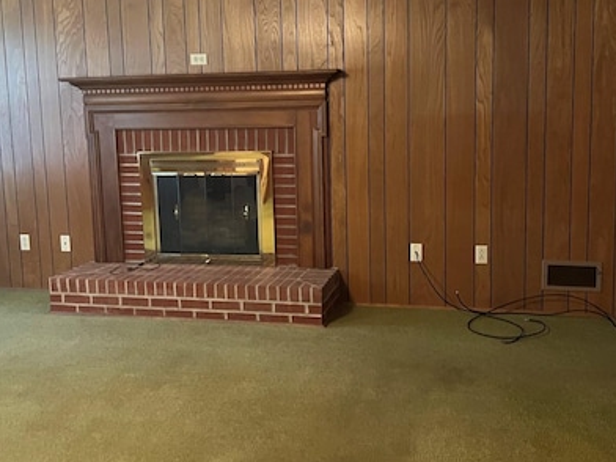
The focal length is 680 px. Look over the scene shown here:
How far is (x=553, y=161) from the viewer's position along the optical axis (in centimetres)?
394

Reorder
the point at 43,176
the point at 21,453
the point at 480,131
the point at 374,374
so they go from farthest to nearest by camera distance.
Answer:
1. the point at 43,176
2. the point at 480,131
3. the point at 374,374
4. the point at 21,453

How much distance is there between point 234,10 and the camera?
425 centimetres

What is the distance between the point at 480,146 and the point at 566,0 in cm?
94

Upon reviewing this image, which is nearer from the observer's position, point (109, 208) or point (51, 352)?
point (51, 352)

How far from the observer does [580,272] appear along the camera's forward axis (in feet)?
13.2

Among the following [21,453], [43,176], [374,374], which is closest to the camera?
[21,453]

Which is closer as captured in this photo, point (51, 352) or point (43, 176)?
point (51, 352)

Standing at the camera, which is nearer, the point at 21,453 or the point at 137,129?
the point at 21,453

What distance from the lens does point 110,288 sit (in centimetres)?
422

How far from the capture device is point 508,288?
13.5 ft

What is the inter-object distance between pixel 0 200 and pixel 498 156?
3.43m

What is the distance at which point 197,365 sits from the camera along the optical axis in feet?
11.2

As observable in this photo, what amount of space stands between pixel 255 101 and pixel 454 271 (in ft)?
5.30

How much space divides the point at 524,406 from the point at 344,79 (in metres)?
2.20

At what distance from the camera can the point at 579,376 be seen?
3.15 meters

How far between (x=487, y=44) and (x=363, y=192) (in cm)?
114

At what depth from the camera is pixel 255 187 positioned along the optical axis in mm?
4410

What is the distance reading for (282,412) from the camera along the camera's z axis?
286cm

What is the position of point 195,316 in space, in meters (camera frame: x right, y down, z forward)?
(-0.68, 0.51, 4.13)

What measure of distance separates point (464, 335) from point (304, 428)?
4.46 feet

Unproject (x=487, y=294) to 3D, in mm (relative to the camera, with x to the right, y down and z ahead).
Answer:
(1091, 383, 4159)

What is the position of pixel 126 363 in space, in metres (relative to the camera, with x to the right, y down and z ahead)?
(-0.91, 0.66, 3.44)
